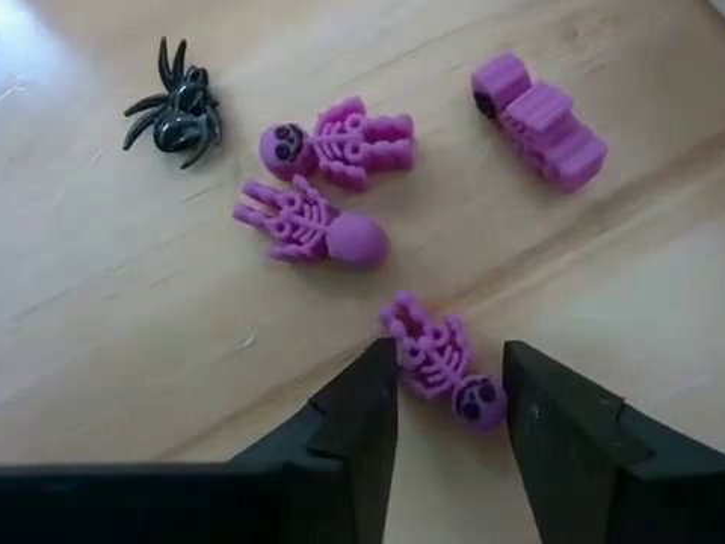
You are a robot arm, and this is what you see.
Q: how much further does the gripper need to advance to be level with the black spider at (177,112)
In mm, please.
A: I'd say 30mm.
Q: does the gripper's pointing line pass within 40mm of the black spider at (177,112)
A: no
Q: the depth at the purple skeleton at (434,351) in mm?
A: It's about 106mm away.
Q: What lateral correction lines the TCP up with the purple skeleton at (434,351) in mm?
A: 4mm left, approximately.
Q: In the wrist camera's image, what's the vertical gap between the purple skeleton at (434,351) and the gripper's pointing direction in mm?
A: Offset is 4mm up.
